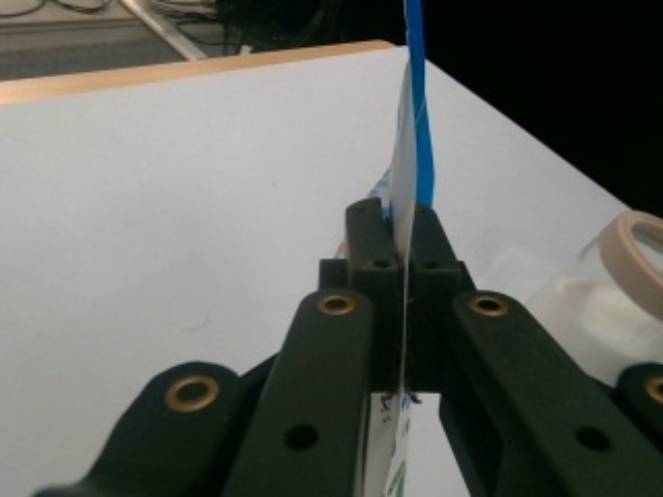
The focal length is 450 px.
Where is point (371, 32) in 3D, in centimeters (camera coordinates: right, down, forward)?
(13.0, -69.3, 143.0)

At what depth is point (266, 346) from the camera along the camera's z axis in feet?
0.759

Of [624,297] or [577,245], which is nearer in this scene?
[624,297]

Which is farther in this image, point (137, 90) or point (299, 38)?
point (299, 38)

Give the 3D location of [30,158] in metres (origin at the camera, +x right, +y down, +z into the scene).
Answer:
(-0.172, -0.051, 0.265)

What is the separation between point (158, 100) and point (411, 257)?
0.307 metres

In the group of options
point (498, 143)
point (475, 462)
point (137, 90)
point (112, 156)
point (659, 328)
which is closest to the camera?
point (475, 462)

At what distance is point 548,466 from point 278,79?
1.369 ft

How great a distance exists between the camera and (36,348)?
19.7 cm

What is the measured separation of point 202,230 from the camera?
26.9 centimetres

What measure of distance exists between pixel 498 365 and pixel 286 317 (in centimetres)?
19.3

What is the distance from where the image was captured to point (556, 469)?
0.046 meters

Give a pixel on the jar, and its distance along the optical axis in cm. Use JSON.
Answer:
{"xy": [655, 297], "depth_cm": 22.2}

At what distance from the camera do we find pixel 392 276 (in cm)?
8.6

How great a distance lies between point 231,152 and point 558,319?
24.8cm

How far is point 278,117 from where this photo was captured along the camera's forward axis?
1.233ft

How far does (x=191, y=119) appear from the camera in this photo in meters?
0.337

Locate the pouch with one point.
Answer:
(411, 156)

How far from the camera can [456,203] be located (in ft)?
1.239
